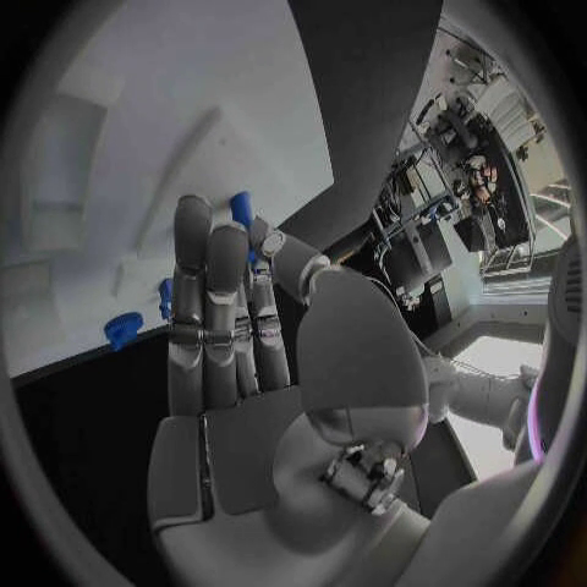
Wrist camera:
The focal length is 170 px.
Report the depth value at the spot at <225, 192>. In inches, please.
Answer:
4.3 inches
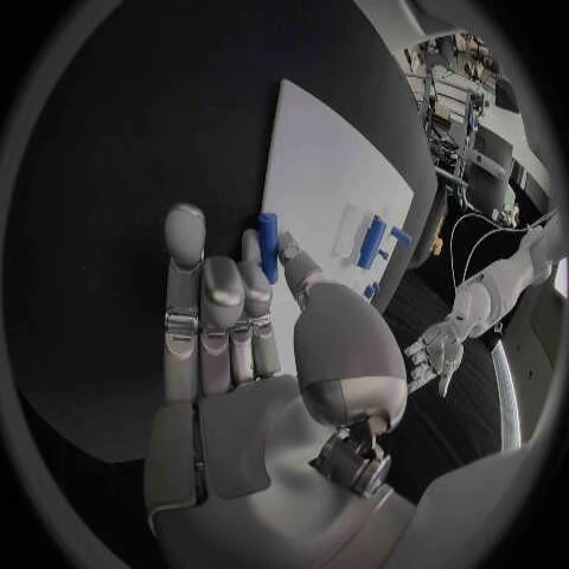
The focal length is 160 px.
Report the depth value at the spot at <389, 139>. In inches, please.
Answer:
6.3 inches
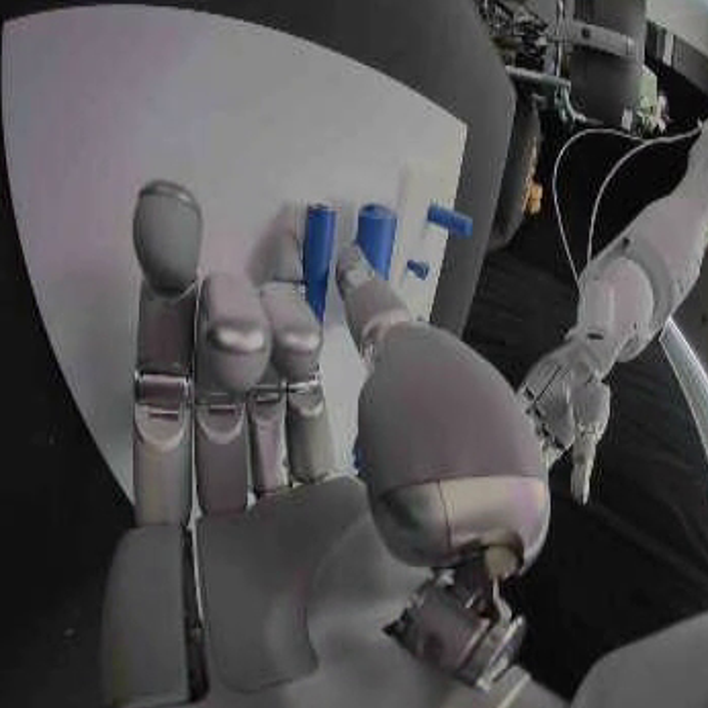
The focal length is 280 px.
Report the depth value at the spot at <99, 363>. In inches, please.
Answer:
3.1 inches
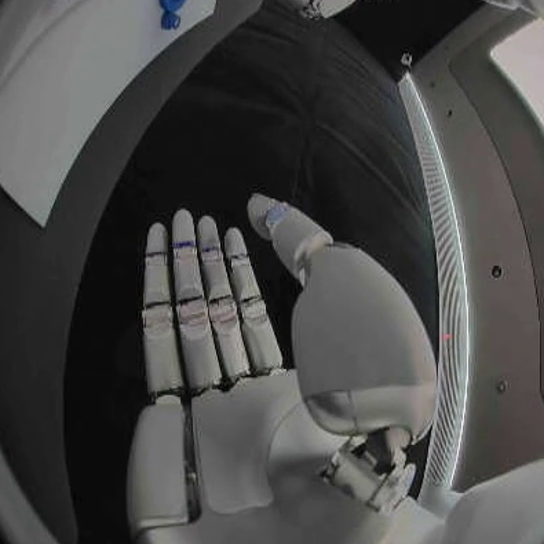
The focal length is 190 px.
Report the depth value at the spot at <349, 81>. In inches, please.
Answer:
46.3 inches
